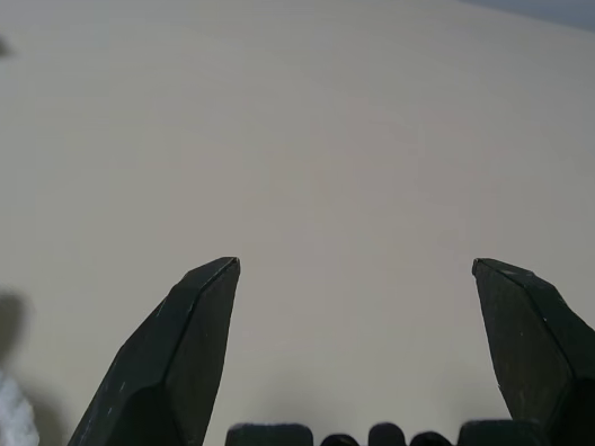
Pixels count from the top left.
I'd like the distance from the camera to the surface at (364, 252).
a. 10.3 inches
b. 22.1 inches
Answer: a
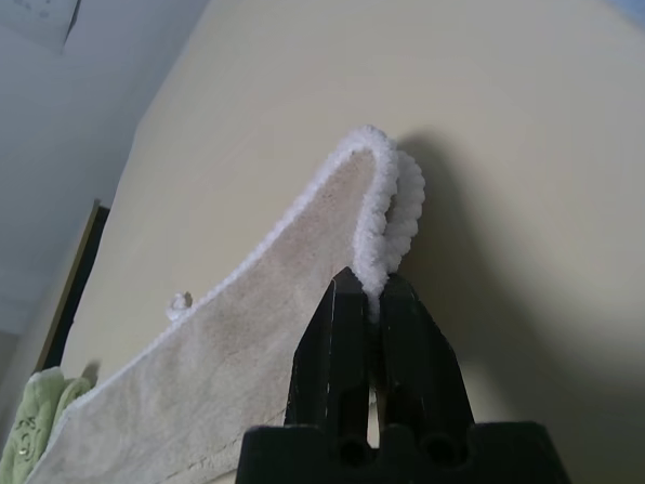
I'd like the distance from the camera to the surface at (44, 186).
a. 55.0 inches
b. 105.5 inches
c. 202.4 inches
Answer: a
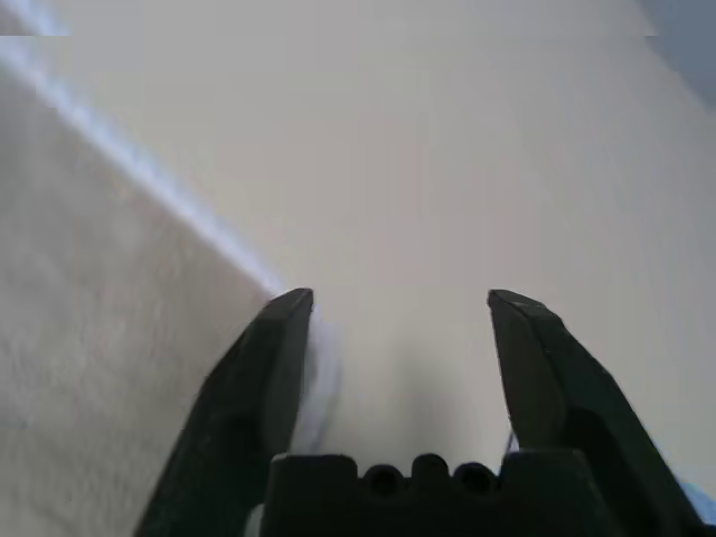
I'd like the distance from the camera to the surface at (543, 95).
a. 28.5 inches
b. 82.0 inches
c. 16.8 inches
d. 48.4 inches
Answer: c
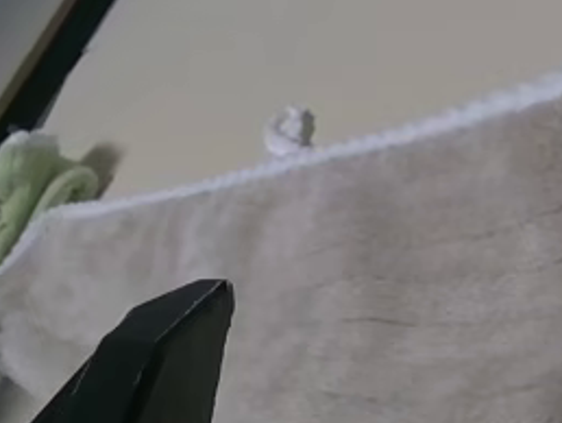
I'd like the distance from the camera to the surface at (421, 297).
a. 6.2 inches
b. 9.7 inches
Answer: b
